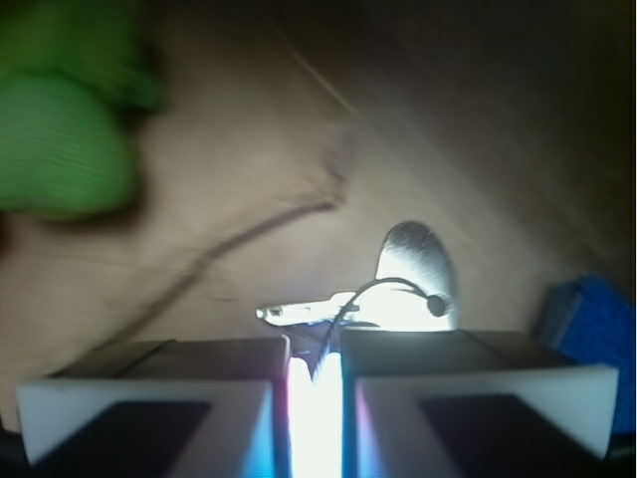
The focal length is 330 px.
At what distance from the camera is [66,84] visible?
6.6cm

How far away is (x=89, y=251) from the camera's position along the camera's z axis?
0.086 metres

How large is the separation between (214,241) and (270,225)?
0.015 meters

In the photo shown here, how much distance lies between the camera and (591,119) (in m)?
0.066

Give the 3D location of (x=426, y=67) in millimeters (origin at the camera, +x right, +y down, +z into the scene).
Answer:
(32, -46, 83)

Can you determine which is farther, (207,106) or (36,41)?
(207,106)

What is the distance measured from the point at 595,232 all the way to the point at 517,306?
2.6 cm

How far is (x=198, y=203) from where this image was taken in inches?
3.44

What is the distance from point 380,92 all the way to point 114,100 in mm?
67

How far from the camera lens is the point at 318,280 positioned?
8.6 cm

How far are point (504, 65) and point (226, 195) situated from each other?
0.075 m

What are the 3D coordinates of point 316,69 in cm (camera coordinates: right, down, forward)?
(0.4, -4.8, 8.9)

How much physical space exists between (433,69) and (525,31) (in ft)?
0.072

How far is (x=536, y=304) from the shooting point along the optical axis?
82 mm

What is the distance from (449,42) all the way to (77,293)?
11.5 cm

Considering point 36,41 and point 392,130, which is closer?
point 36,41

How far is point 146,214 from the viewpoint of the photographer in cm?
8.7

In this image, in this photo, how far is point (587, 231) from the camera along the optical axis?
0.075 metres

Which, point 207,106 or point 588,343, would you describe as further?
point 207,106

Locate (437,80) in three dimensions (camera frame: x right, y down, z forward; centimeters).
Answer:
(3.5, -4.2, 8.3)

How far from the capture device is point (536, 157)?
0.251 feet
